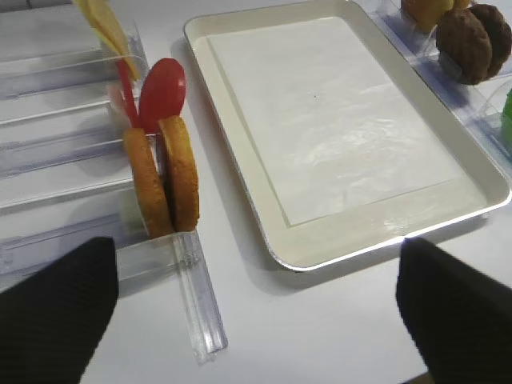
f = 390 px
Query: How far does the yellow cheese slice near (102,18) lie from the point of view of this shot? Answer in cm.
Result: approximately 40.7 centimeters
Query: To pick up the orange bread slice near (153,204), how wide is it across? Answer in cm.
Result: approximately 1.7 centimeters
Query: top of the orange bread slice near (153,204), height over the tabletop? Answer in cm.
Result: approximately 10.0 centimeters
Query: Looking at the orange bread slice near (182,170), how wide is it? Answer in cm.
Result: approximately 2.0 centimeters
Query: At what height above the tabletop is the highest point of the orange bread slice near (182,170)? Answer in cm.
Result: approximately 10.6 centimeters
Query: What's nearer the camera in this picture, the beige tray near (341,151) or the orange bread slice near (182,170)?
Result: the orange bread slice
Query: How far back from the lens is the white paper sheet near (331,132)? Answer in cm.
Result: approximately 44.4 centimeters
